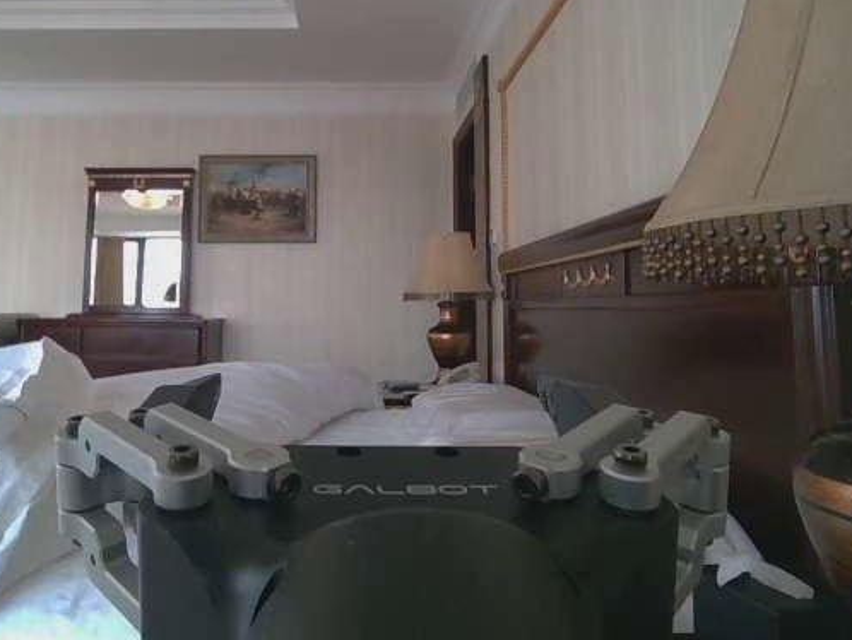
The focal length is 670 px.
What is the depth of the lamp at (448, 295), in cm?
316.2
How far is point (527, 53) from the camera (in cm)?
261.6
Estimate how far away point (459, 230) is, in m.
4.399
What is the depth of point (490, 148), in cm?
335.7
